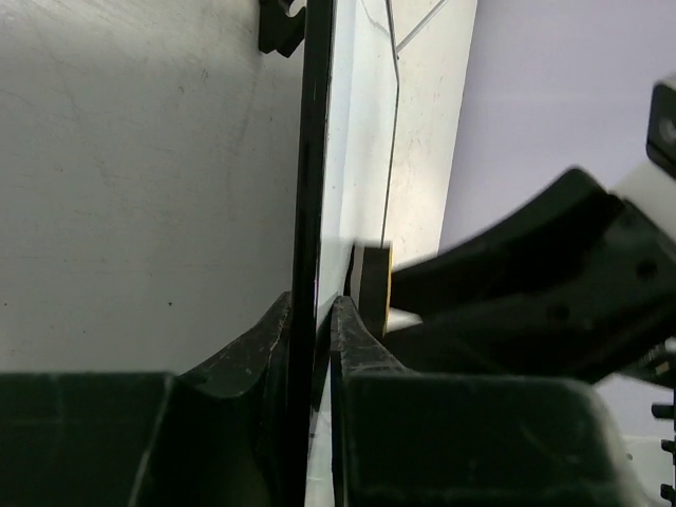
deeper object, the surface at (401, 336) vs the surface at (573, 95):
The surface at (573, 95)
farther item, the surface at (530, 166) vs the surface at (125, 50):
The surface at (530, 166)
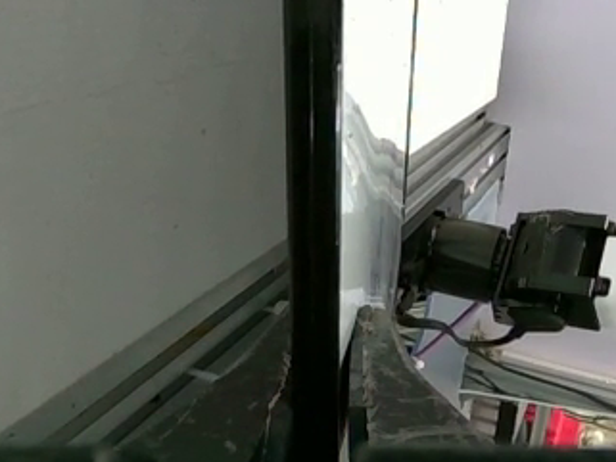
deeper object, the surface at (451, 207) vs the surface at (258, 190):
The surface at (451, 207)
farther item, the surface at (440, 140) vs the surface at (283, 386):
The surface at (440, 140)
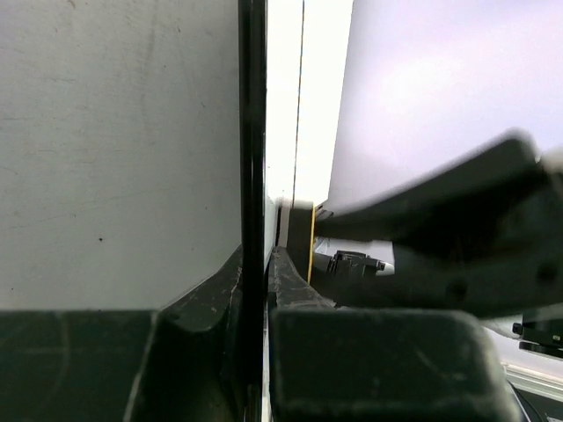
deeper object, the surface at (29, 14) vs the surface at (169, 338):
The surface at (29, 14)
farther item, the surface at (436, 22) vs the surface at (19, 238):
The surface at (436, 22)
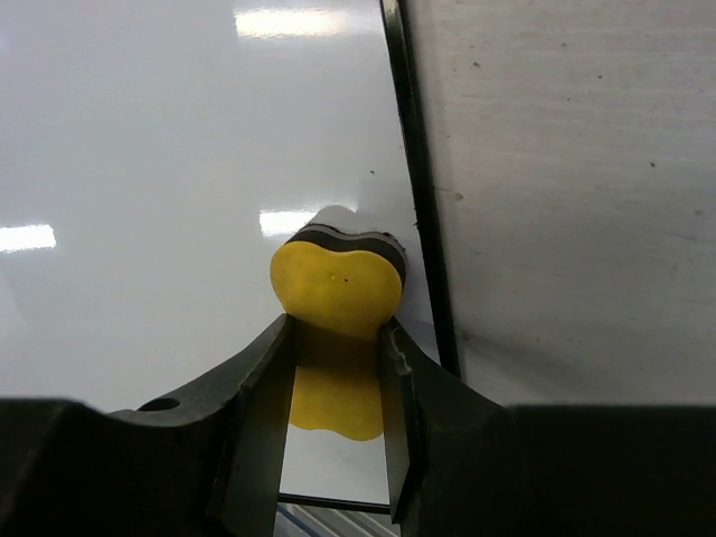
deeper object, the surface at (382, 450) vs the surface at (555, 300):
The surface at (382, 450)
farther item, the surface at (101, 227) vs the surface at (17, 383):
The surface at (17, 383)
